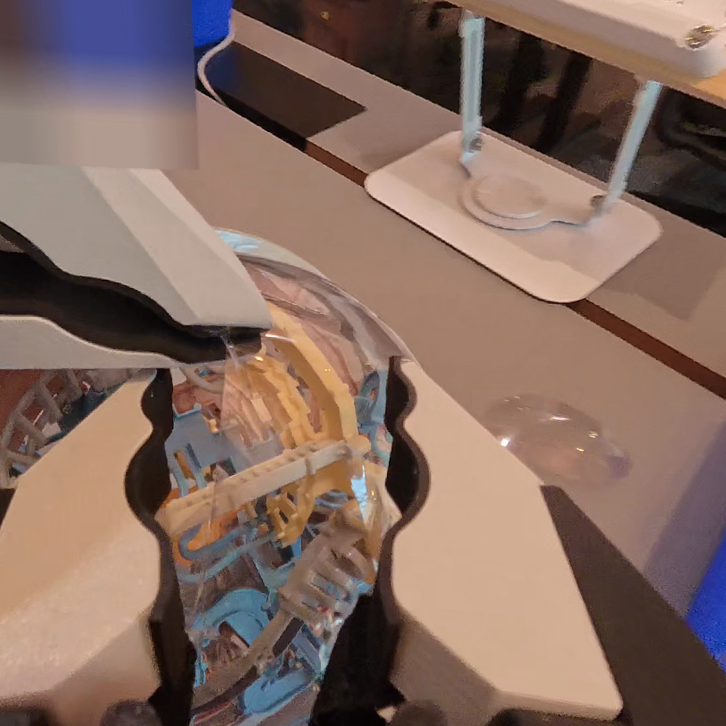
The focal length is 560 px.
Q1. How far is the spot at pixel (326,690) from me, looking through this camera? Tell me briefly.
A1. The spot at pixel (326,690) appears at a camera distance of 9.8 cm.

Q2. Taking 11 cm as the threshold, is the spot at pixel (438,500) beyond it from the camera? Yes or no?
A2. no

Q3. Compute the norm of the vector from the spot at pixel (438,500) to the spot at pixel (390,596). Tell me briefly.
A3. Straight-line distance, the spot at pixel (438,500) to the spot at pixel (390,596): 2.1 cm.

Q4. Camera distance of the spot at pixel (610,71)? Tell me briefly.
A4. Along the camera's viewing axis, the spot at pixel (610,71) is 269.4 cm out.

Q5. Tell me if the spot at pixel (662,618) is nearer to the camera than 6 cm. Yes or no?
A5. no

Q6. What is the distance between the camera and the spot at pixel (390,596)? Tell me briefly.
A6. The distance between the lens and the spot at pixel (390,596) is 7.2 cm.

